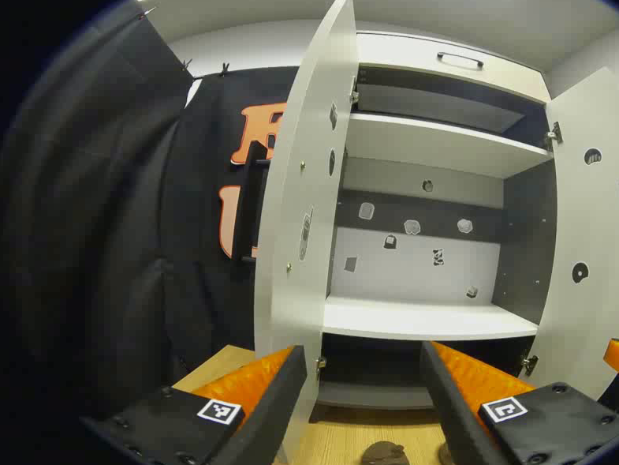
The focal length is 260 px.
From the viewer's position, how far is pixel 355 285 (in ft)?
2.360

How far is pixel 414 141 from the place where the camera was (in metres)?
0.546

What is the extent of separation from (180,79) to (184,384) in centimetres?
145.6

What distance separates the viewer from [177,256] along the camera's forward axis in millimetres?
975

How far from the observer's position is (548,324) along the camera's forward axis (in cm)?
30.8

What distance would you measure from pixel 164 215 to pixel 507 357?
1.297m

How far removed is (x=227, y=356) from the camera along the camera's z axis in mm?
827

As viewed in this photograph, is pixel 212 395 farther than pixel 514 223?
No

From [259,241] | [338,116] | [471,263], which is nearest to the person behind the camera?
[259,241]

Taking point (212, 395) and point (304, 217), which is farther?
point (304, 217)

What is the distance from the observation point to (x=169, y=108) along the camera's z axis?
913 millimetres

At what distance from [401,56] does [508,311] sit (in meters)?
0.810

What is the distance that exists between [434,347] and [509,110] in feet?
2.455

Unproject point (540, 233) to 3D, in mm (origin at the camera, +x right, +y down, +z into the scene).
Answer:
(545, 1, 415)

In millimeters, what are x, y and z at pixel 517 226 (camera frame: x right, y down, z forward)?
(573, -19, 527)

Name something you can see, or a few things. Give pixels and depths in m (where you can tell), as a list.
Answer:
- wooden floor (323,458)
- shoe cabinet (426,181): 0.688 m

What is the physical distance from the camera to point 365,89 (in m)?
0.587

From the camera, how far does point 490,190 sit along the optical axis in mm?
638
